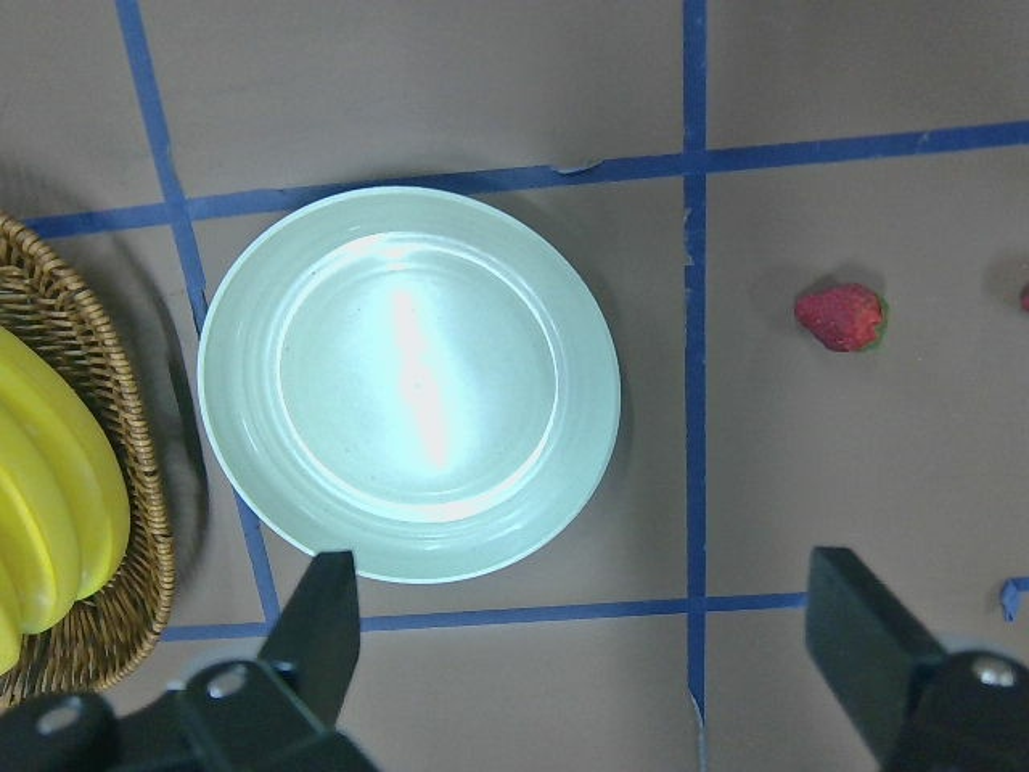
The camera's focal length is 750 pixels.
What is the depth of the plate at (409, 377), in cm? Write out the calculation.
True span ≈ 19.5 cm
Edges: (213, 304), (606, 463)
Span in the image = √((606 - 213)² + (463 - 304)²) = 424 px
Distance = focal length · true span / span in the image = 750 · 19.5 / 424 = 34.5 cm
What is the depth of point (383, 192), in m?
0.32
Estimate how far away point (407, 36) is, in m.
0.32
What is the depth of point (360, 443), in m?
0.38
